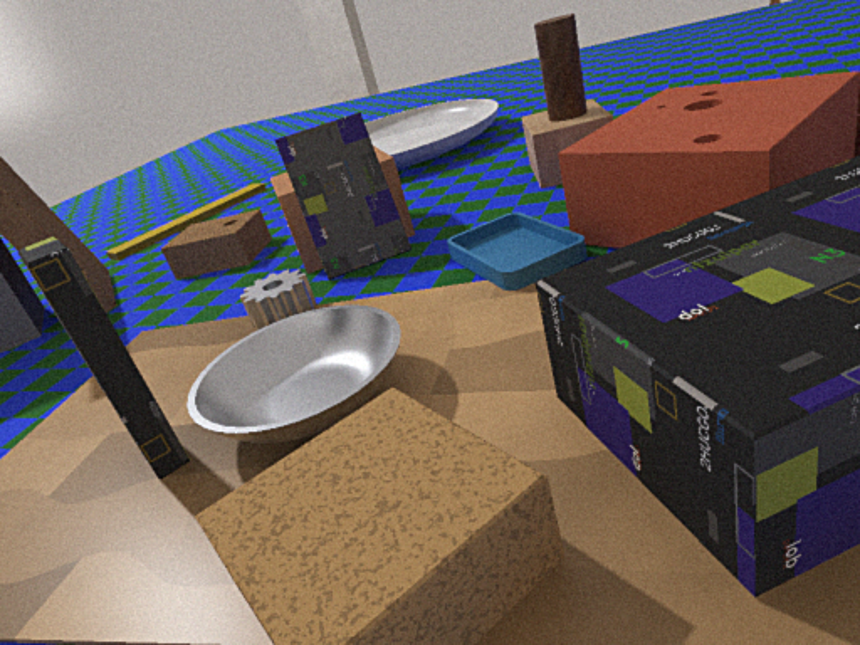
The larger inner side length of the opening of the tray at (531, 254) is 0.069 m.
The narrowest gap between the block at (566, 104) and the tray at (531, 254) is 0.075 m.
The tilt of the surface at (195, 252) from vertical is 0°.
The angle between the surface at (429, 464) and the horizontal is 0°.
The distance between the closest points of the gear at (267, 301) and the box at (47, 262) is 0.084 m.
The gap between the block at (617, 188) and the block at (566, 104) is 0.039 m.
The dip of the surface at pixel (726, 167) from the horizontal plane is 90°.
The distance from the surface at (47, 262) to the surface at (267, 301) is 0.137 m.
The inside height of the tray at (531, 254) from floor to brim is 0.008 m.
